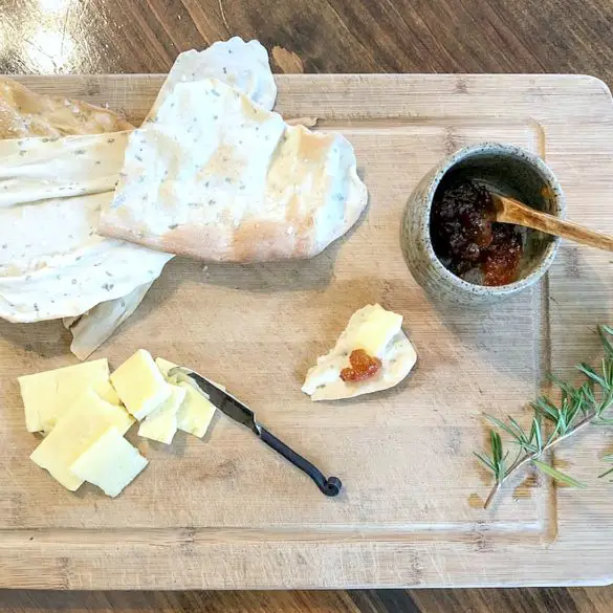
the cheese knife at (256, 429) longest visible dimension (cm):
13.1
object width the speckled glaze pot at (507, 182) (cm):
10.6
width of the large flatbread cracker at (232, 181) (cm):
10.7
